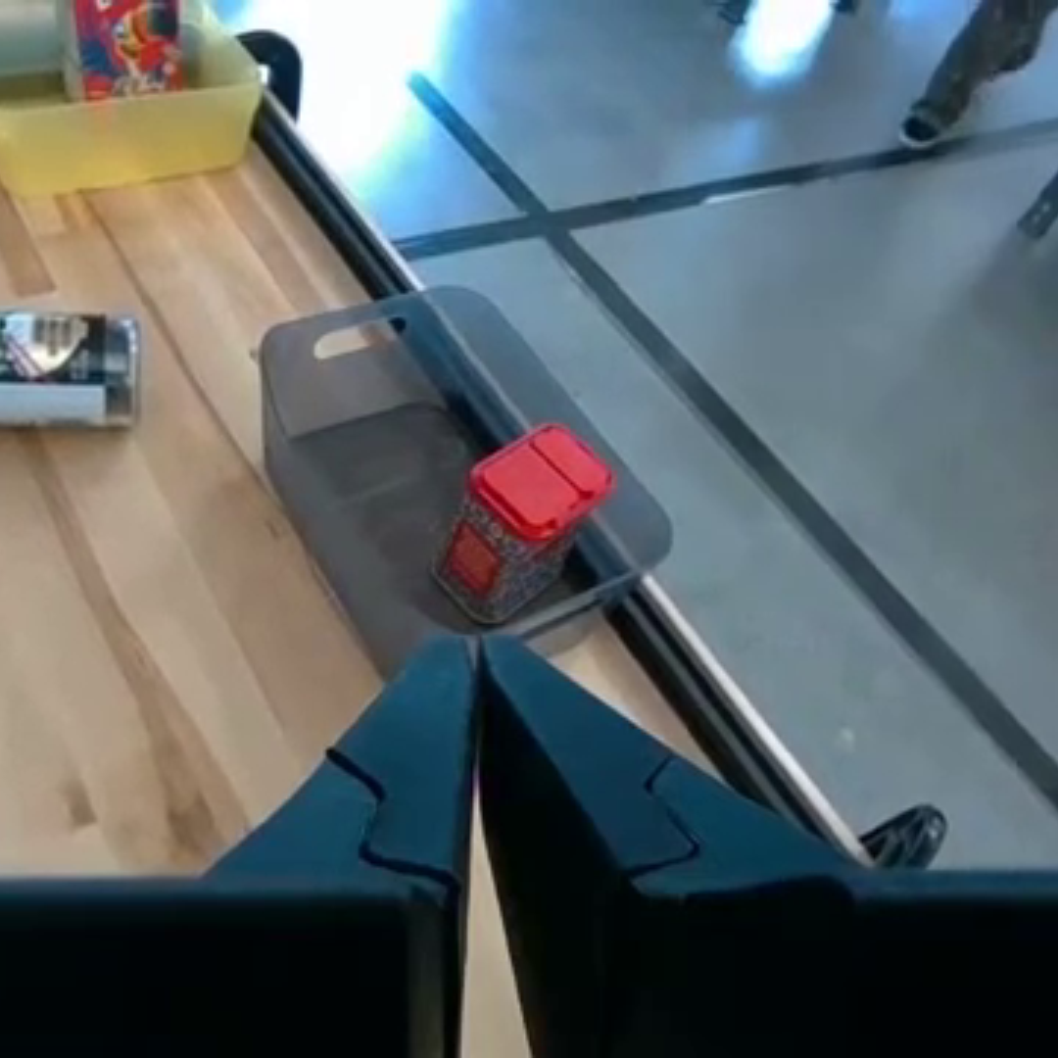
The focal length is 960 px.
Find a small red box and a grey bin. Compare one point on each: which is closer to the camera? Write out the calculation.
Small red box: at (545, 480), depth ≈ 44.7 cm
Grey bin: at (389, 412), depth ≈ 57.4 cm
Depths: 44.7 < 57.4
Closer to the camera: small red box
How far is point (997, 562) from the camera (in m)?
1.827
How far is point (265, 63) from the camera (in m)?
0.733
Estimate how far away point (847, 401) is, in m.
2.030
